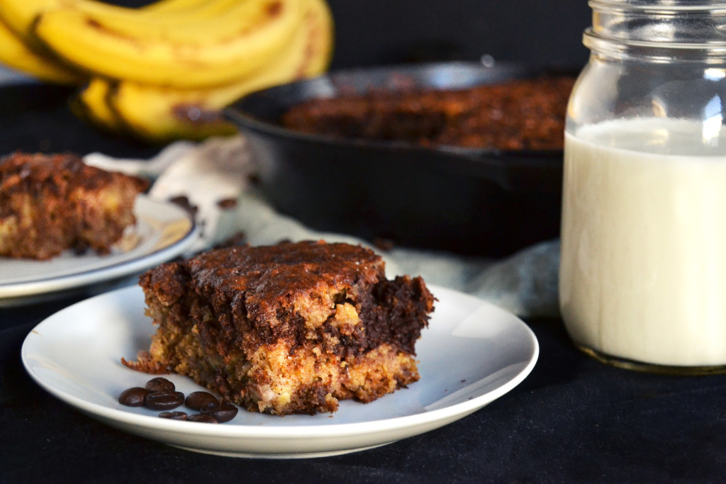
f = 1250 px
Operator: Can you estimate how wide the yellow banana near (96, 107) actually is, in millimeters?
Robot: 36 mm
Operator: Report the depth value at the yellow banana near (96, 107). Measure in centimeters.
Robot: The yellow banana near (96, 107) sits about 79.4 cm away.
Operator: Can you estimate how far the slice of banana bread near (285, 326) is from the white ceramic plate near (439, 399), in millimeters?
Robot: Roughly 57 mm.
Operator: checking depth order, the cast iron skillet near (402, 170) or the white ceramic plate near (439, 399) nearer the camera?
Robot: The white ceramic plate is the nearer one.
